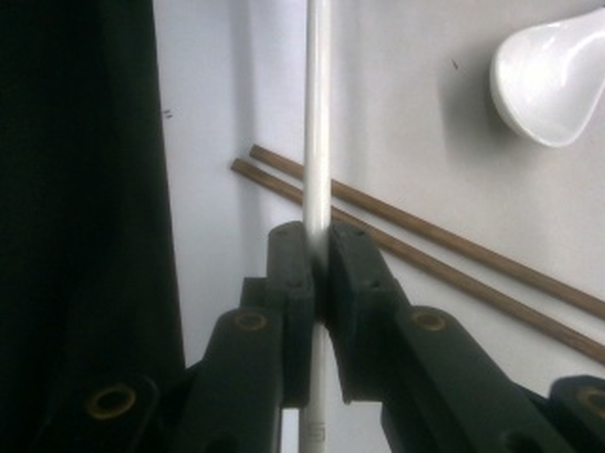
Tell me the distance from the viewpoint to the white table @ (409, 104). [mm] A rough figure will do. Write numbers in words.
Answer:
one hundred fifty-three millimetres
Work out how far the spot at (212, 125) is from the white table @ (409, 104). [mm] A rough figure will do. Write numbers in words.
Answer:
seventy-two millimetres
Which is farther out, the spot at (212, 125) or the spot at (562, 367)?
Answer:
the spot at (562, 367)
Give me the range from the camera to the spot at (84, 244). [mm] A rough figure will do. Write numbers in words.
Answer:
one hundred fifty-three millimetres
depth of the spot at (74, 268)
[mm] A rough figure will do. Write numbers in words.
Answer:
one hundred fifty-six millimetres
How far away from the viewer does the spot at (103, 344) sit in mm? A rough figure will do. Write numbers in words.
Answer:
one hundred sixty millimetres
